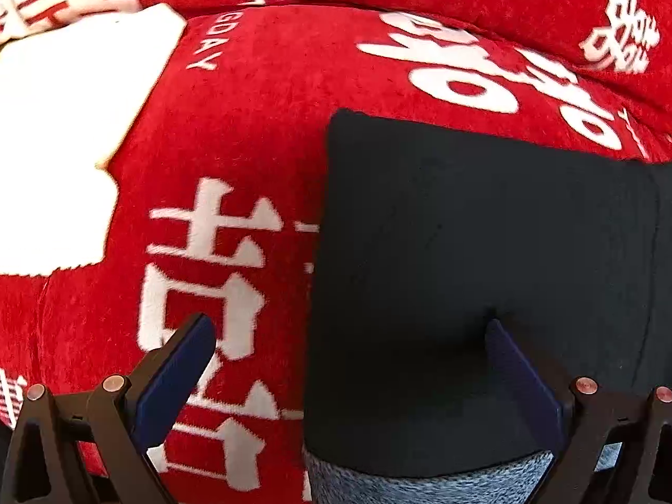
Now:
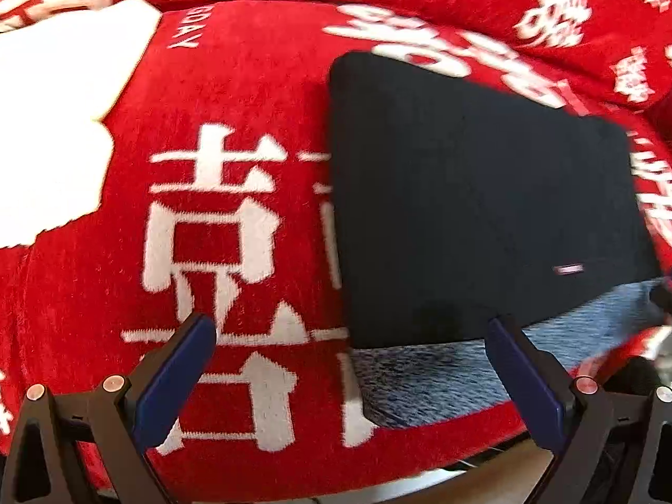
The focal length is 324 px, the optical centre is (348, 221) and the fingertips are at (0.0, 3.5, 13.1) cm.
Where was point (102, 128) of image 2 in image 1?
[106, 175]
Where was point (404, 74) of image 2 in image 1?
[411, 134]
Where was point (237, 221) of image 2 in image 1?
[223, 296]
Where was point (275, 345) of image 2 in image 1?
[247, 415]
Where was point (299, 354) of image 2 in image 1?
[268, 427]
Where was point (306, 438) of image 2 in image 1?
[270, 486]
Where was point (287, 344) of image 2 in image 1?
[258, 417]
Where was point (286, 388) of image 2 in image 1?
[254, 449]
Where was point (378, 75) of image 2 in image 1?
[378, 136]
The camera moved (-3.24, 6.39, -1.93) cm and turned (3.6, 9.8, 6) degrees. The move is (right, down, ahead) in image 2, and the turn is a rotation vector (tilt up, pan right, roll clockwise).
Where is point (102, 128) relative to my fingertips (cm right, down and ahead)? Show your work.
In image 1: (106, 175)
Lens distortion: large, but it mostly cancels out here
Without the rotation = (106, 175) rotated by (-3.6, -9.8, -6) degrees = (4, 223)
Parallax in x = 4 - 102 = -98 px
Pixels from centre = 4 - 348 = -344 px
Depth = (focal length * move right - pixels from centre * move ahead) / parallax = (324 * (-3.24) - (-344) * (-1.93)) / (-98) = (-1049.76 - 663.92) / (-98) = -1713.68 / (-98) = 17.5 cm
Right of the camera: about -17.5 cm
Down from the camera: about -6.6 cm
Offset = (right, down, depth) - fingertips = (-17.5, -6.6, 17.5) - (0.0, 3.5, 13.1) = (-17.5, -10.1, 4.4) cm
Would the fingertips close on that exact spot? no
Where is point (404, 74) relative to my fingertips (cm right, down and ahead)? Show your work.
In image 1: (411, 134)
Lens distortion: too large to triangulate
Depth: about 18.2 cm
Right of the camera: about 3.5 cm
Down from the camera: about -9.0 cm
Offset = (right, down, depth) - fingertips = (3.5, -9.0, 18.2) - (0.0, 3.5, 13.1) = (3.5, -12.5, 5.1) cm
Would the fingertips close on that exact spot? no
